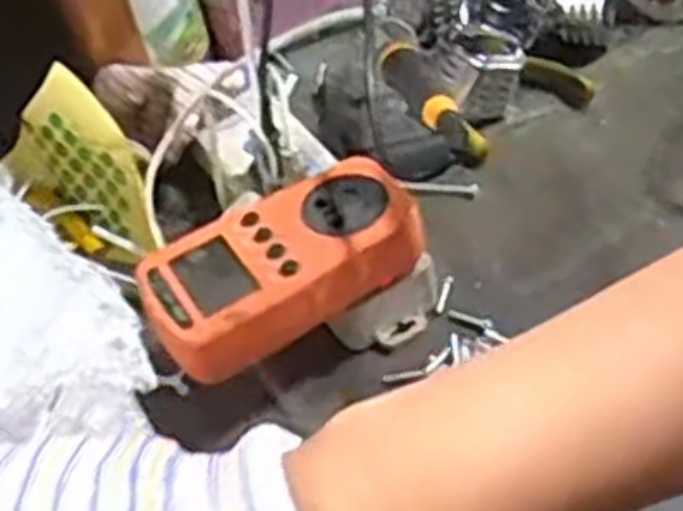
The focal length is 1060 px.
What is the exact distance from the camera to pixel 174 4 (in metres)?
0.656

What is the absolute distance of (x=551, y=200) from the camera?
583 millimetres

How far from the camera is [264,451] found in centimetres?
25.2

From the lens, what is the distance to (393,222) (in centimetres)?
49.5

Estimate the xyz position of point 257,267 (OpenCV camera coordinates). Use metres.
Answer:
(-0.038, 0.005, 0.497)

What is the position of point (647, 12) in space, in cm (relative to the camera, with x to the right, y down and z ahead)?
(20.8, -16.5, 69.3)

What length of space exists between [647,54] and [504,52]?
96mm

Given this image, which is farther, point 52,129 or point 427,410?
point 52,129

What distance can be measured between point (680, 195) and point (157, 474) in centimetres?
40.7

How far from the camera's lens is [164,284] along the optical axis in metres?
0.497

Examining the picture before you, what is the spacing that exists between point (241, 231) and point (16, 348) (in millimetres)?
180

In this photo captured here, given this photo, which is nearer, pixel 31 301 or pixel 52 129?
pixel 31 301

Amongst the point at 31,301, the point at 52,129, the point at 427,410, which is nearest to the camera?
the point at 427,410

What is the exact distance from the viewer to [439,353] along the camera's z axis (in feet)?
1.690

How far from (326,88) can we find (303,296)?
0.744 ft

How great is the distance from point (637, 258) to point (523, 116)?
0.133m

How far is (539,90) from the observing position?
0.645 m

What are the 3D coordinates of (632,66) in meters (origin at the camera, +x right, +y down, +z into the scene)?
(0.184, -0.120, 0.650)

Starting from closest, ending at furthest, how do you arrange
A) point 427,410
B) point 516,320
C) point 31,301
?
point 427,410 → point 31,301 → point 516,320

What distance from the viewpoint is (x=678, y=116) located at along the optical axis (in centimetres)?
62.7

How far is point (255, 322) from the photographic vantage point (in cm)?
48.2

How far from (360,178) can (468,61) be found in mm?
140

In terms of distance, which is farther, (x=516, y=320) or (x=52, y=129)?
(x=52, y=129)
